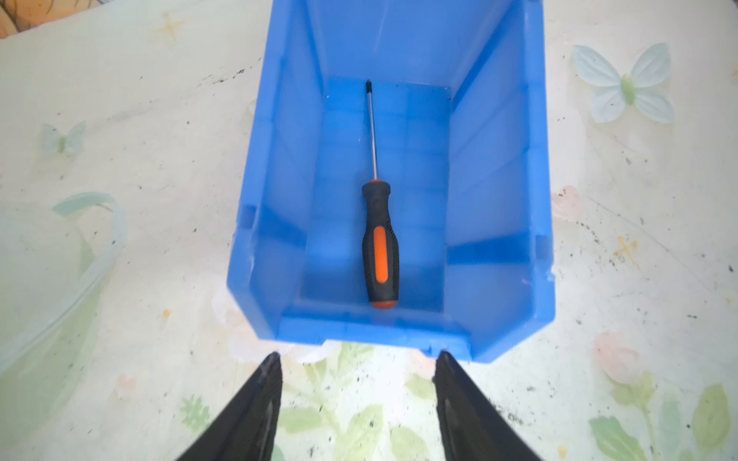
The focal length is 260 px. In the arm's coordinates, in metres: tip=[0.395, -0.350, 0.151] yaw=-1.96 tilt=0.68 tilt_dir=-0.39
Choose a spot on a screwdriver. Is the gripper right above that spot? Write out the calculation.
Screwdriver: at (380, 248)
Going straight down, the gripper lands at: (358, 332)
Error right in the image ≈ 0.018 m
Error up in the image ≈ 0.055 m
Image right, in the arm's axes = (cos(yaw), sin(yaw)) = (cos(-1.96), sin(-1.96)) = (-0.379, -0.925)
Image up, in the arm's axes = (-sin(yaw), cos(yaw)) = (0.925, -0.379)
Move = error right × image right + error up × image up = 0.018 × (-0.379, -0.925) + 0.055 × (0.925, -0.379) = (0.044, -0.037) m
Target = tip + move = (0.395, -0.350) + (0.044, -0.037) = (0.439, -0.387) m
Distance to move = √(0.044² + (-0.037)²) = 0.057 m
Lined up (within 0.02 m)? 0.057 ≥ 0.02, so no
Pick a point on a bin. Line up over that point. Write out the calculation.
Bin: at (449, 58)
Going straight down, the gripper lands at: (358, 332)
Error right in the image ≈ 0.081 m
Error up in the image ≈ 0.211 m
Image right, in the arm's axes = (cos(yaw), sin(yaw)) = (cos(-1.96), sin(-1.96)) = (-0.379, -0.925)
Image up, in the arm's axes = (-sin(yaw), cos(yaw)) = (0.925, -0.379)
Move = error right × image right + error up × image up = 0.081 × (-0.379, -0.925) + 0.211 × (0.925, -0.379) = (0.164, -0.155) m
Target = tip + move = (0.395, -0.350) + (0.164, -0.155) = (0.559, -0.505) m
Distance to move = √(0.164² + (-0.155)²) = 0.226 m
Already lined up (within 0.02 m)? 0.226 ≥ 0.02, so no
